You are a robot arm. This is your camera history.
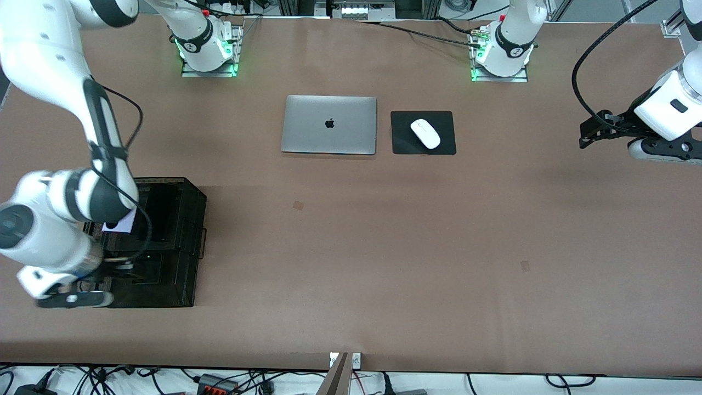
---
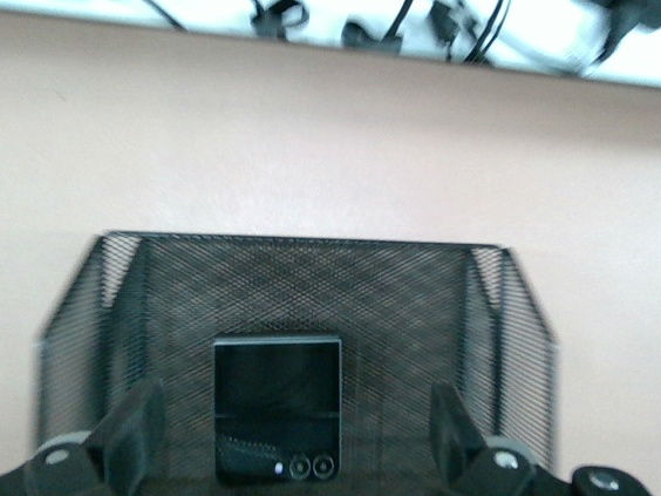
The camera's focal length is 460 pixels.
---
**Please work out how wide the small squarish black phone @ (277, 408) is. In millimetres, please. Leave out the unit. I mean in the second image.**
76

